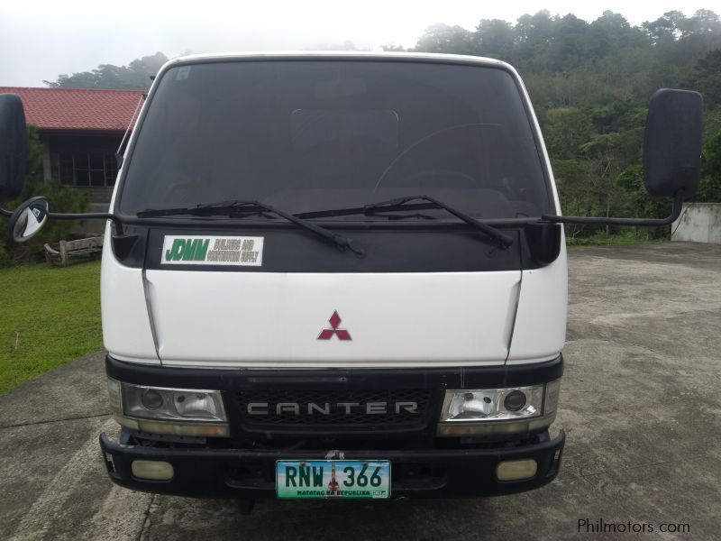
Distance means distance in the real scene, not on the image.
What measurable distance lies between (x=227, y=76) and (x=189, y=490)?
172cm

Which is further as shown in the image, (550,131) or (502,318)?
(550,131)

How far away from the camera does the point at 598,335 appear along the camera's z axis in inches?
263

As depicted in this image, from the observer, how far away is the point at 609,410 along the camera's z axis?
4.51 m

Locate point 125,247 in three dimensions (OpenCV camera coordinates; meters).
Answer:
(-0.86, -0.08, 2.33)

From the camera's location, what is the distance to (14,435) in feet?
13.4

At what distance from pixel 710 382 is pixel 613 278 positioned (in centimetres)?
570

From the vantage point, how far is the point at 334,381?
2256mm

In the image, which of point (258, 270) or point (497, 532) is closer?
point (258, 270)

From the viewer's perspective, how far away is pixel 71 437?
4039 millimetres

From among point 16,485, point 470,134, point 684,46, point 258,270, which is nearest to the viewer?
point 258,270

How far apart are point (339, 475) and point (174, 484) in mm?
616

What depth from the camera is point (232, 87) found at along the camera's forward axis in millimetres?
2760

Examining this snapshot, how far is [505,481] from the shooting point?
7.81ft

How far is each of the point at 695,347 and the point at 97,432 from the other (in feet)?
17.7

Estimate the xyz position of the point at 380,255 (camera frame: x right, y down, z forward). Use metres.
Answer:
(0.07, -0.05, 2.29)

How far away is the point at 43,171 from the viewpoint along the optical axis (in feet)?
58.6

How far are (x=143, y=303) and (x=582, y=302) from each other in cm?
722

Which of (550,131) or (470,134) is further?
(550,131)

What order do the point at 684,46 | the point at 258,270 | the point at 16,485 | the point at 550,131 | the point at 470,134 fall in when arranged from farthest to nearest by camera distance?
the point at 684,46 > the point at 550,131 > the point at 16,485 > the point at 470,134 > the point at 258,270

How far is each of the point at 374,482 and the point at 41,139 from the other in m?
18.6

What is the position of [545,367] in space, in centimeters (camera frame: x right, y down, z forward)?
(69, 36, 237)

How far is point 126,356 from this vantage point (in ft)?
7.65
